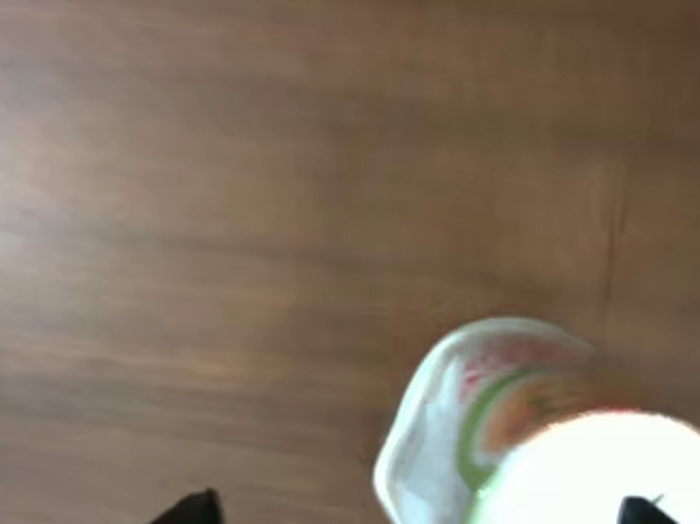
What's the depth of the surface at <11, 298> in this frame? No need to be exact. Say it as you would aloud.
Answer: Twenty-eight centimetres
Say the depth of the surface at <679, 358>. No need to be exact. Say it as you would aloud.
Answer: Twenty-five centimetres
Estimate the true distance between the surface at <679, 358> and the surface at <189, 33>. No need to be exact. Say it as you would aloud.
Answer: Twenty-two centimetres
depth of the surface at <311, 118>
No need to be exact. Say it as you would aloud.
Answer: Twenty-seven centimetres
how far apart the surface at <311, 118> and the surface at <11, 298>
No need to be exact. Say it as you would aloud.
Answer: Thirteen centimetres
